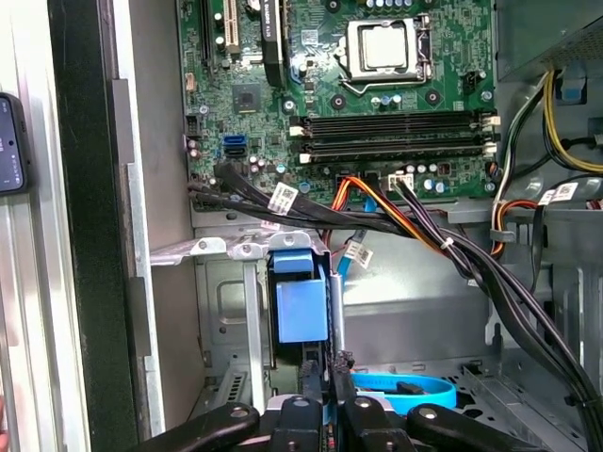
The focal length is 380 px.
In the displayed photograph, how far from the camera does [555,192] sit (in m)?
0.235

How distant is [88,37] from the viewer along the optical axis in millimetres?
134

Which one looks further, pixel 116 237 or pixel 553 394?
pixel 553 394

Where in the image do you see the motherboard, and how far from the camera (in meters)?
(377, 123), 0.288 meters

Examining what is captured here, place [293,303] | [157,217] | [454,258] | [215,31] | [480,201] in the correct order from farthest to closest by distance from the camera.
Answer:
[480,201]
[215,31]
[454,258]
[157,217]
[293,303]

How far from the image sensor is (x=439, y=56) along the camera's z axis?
0.959 feet

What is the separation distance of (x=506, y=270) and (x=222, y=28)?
0.871ft

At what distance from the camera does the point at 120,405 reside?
5.60 inches

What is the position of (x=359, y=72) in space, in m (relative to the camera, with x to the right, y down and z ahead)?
(0.046, -0.122, 0.287)

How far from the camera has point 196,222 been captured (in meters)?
0.303

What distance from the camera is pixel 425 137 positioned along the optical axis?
0.291 meters

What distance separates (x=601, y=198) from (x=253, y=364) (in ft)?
0.857

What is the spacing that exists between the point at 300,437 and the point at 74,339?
0.982 ft

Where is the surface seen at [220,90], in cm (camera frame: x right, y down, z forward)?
(-6.2, -10.9, 28.9)

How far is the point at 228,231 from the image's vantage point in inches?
12.05

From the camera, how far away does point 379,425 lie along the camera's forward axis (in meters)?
0.096

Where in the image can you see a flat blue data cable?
(405, 388)

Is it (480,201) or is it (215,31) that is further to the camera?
(480,201)

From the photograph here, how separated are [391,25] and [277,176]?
0.146m
